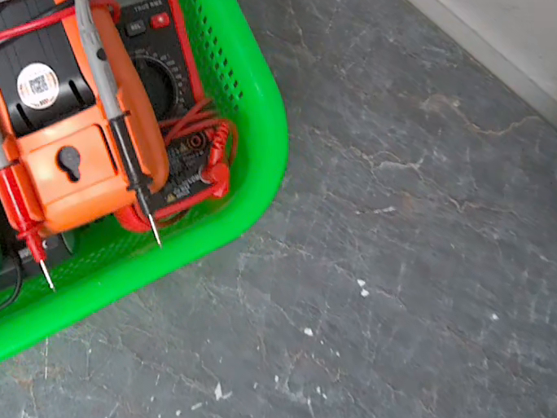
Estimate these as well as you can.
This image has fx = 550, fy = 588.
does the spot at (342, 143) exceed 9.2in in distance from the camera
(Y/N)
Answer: Y
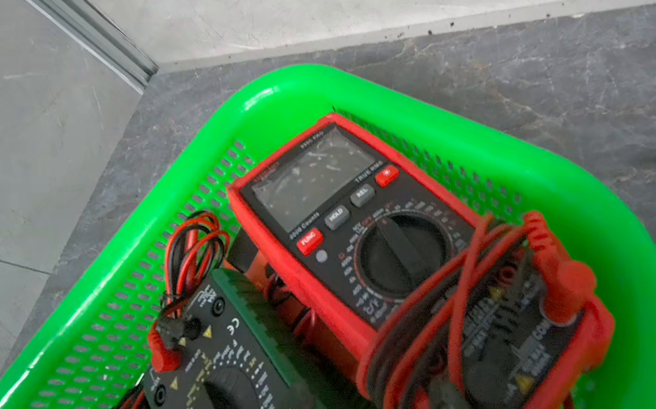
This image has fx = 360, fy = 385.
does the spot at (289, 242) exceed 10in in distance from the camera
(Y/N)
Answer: N
